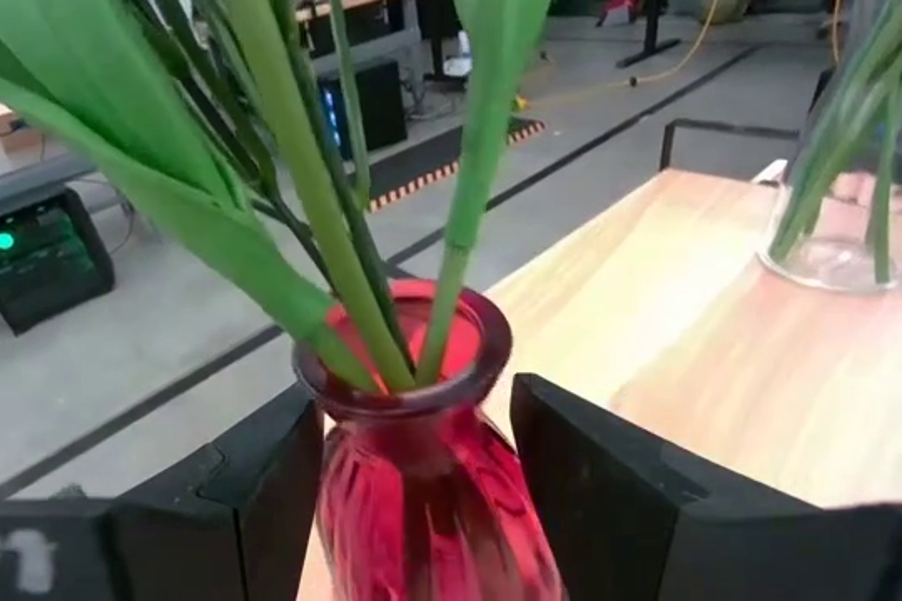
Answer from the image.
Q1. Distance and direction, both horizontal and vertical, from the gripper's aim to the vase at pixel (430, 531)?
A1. 0.0 inches right, then 0.6 inches down

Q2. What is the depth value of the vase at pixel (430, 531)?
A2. 3.8 inches

